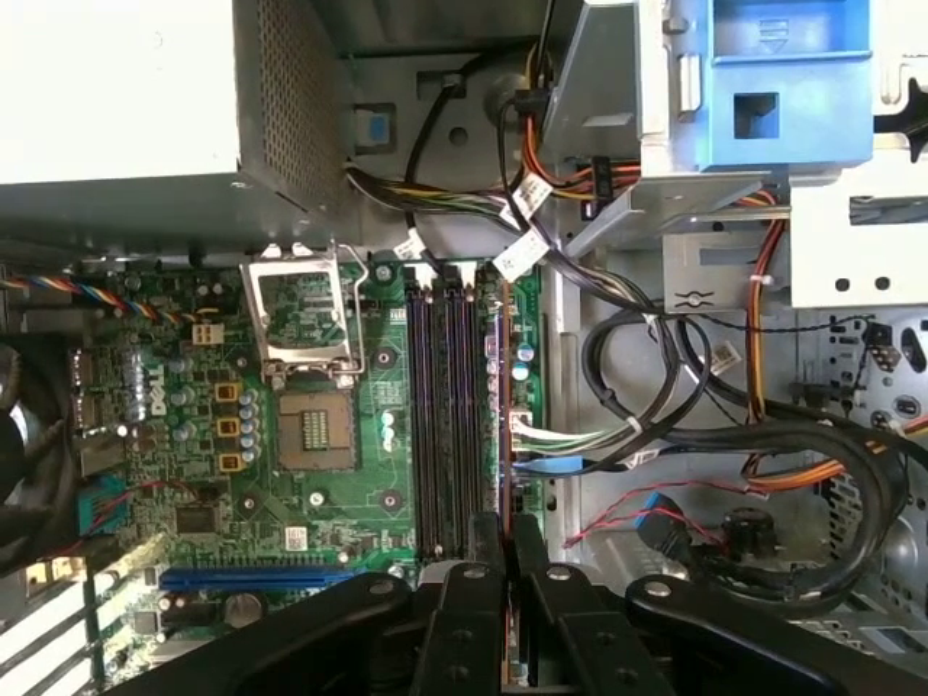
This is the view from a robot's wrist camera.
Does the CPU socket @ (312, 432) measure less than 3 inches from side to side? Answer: yes
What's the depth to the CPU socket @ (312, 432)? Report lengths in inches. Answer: 11.8
